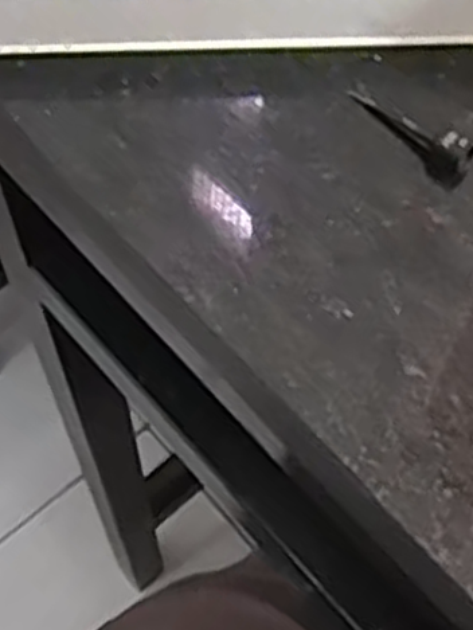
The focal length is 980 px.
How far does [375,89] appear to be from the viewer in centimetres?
28.8

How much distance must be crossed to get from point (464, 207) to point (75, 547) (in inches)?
32.91

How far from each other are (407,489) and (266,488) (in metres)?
0.140

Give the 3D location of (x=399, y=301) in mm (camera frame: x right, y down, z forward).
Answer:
(43, -4, 259)

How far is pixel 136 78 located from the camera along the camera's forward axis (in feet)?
0.955

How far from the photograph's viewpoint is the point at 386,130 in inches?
11.06

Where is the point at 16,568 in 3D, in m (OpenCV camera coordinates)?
(-0.223, 0.256, 1.013)

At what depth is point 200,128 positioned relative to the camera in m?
0.283

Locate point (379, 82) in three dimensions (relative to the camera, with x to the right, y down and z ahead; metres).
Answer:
(0.043, -0.069, 0.290)

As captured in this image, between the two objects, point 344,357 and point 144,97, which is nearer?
point 344,357

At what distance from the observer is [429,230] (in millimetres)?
269

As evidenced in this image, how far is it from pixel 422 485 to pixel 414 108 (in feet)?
0.367

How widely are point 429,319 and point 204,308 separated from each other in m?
0.058

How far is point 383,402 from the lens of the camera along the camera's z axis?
0.246 metres

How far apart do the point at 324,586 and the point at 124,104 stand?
0.186 metres

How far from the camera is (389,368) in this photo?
250 mm

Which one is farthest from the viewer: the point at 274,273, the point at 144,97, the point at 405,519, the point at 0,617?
the point at 0,617

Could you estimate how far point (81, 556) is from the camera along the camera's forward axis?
103.1cm

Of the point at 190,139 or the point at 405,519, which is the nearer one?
the point at 405,519

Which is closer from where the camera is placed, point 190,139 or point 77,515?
point 190,139

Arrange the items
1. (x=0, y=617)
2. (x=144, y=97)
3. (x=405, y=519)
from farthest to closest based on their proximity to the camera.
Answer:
(x=0, y=617)
(x=144, y=97)
(x=405, y=519)

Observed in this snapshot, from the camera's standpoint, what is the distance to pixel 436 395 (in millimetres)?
246

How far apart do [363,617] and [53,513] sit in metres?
0.717
